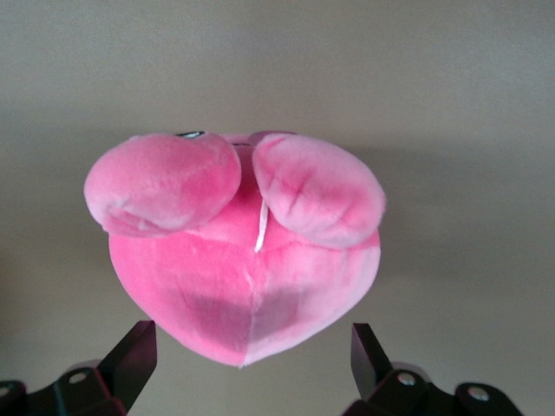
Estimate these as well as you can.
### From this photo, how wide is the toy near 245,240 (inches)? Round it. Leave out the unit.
6

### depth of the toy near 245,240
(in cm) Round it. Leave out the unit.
16

